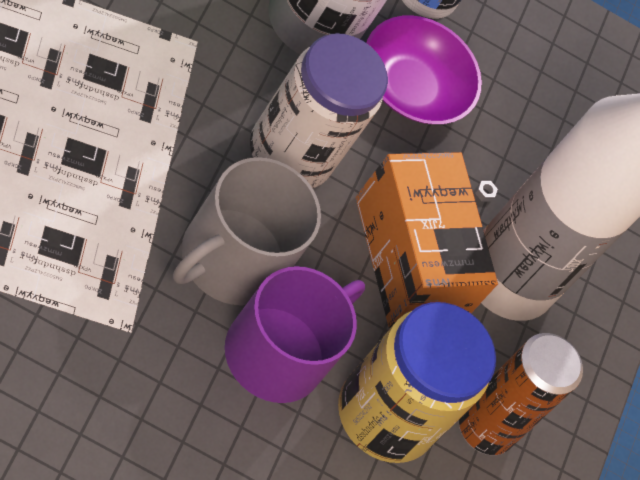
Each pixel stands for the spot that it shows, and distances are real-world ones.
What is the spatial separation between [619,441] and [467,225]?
2.919 feet

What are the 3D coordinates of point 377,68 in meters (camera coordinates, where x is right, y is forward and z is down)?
(0.047, 1.882, -0.140)

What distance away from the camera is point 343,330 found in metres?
1.853

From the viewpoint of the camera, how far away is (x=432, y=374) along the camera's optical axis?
1.770m

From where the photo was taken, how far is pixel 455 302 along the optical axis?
191.7cm

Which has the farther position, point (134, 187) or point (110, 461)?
point (134, 187)

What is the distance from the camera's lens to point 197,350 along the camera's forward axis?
1860 mm

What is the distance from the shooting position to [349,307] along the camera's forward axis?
1842 mm

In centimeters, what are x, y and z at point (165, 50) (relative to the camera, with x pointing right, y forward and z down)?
(-13.4, 198.8, -16.4)

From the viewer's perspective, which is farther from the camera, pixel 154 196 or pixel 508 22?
pixel 508 22

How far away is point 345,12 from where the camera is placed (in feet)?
6.488

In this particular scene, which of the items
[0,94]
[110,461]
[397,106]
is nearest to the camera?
[110,461]

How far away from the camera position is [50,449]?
177.3 centimetres

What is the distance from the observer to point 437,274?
188.3 cm

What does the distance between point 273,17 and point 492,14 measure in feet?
0.743

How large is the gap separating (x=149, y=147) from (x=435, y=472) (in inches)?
14.26

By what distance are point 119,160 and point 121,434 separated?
0.816ft
